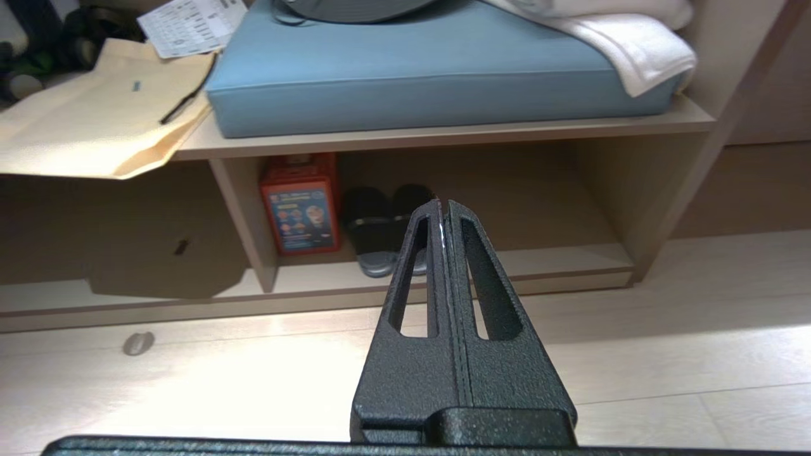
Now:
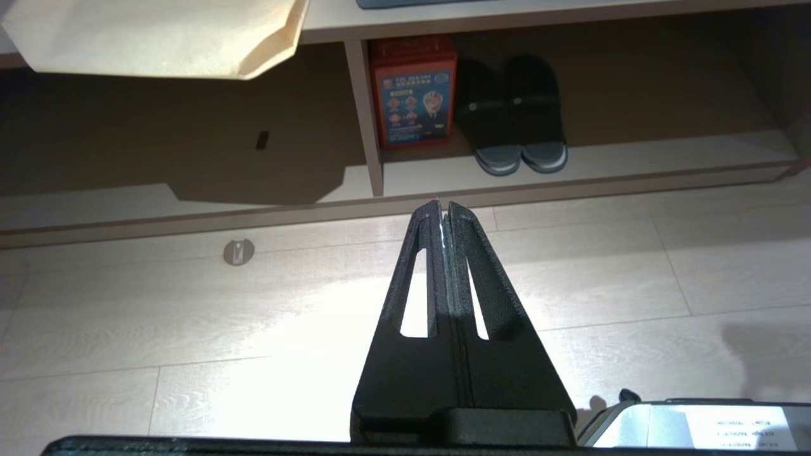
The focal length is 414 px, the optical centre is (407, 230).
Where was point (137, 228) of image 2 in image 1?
[48, 319]
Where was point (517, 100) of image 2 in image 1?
[398, 217]
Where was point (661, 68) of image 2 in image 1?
[525, 196]
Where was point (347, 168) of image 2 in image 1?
[247, 270]
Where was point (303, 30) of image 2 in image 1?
[177, 150]
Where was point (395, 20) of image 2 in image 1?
[245, 145]
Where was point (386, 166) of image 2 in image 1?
[281, 268]
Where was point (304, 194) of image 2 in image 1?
[206, 287]
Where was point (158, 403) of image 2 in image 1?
out of view
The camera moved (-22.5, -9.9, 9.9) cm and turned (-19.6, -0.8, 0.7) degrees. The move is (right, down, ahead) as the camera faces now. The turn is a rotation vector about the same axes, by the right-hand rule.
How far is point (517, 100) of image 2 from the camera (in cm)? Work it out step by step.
In image 1: (398, 217)
Lens distortion: small
Without the rotation = (398, 217) rotated by (19.6, 0.8, -0.7) degrees = (402, 68)
Disparity in x = 402 − 517 = -115 px
Pixels from centre = 402 − 407 = -5 px
Depth = (focal length × move right − pixels from centre × move ahead) / disparity = (414 × (-22.5) − (-5) × 9.9) / (-115) = (-9315 − (-49.5)) / (-115) = -9265.5 / (-115) = 80.6 cm
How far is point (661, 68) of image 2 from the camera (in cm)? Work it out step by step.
In image 1: (525, 196)
Lens distortion: small
Without the rotation = (525, 196) rotated by (19.6, 0.8, -0.7) degrees = (541, 41)
Disparity in x = 541 − 661 = -120 px
Pixels from centre = 541 − 407 = 134 px
Depth = (focal length × move right − pixels from centre × move ahead) / disparity = (414 × (-22.5) − 134 × 9.9) / (-120) = (-9315 − 1326.6) / (-120) = -10641.6 / (-120) = 88.7 cm
